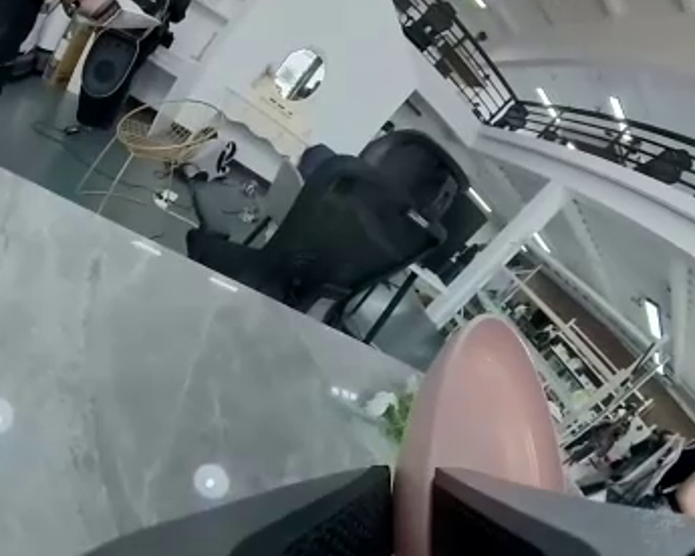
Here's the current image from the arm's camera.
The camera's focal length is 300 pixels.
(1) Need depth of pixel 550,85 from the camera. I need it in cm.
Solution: 423.8 centimetres
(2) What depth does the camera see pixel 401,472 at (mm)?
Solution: 92 millimetres
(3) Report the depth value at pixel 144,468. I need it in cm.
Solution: 22.8 centimetres
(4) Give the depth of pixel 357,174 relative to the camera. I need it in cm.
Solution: 64.2 centimetres
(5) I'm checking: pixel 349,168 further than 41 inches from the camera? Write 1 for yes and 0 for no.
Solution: 0
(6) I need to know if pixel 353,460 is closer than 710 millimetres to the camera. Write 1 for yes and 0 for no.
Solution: 1
